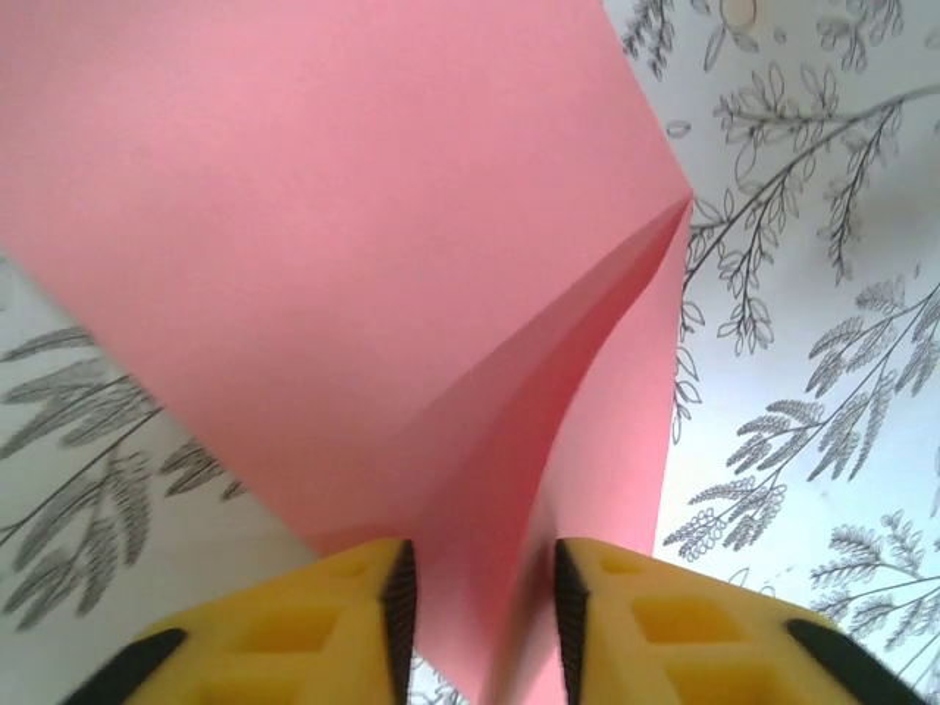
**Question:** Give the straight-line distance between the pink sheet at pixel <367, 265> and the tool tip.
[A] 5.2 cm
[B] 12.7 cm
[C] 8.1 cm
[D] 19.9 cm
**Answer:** A

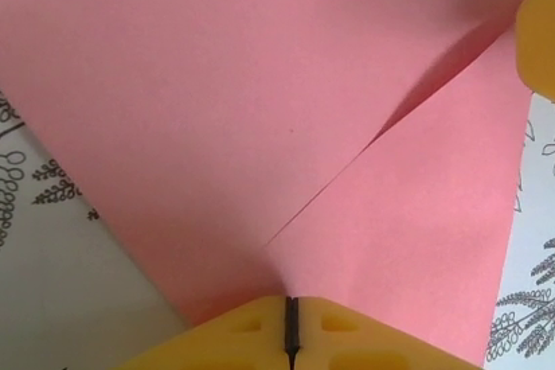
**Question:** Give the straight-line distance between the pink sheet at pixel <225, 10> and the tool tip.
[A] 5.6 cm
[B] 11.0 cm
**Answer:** A

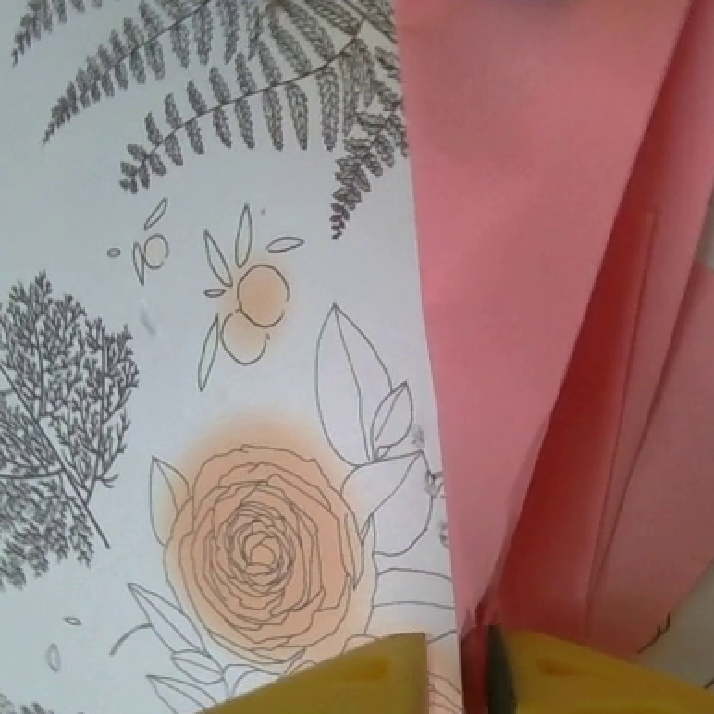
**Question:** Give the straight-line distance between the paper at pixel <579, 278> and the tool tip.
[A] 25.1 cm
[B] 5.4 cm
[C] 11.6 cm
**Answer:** B

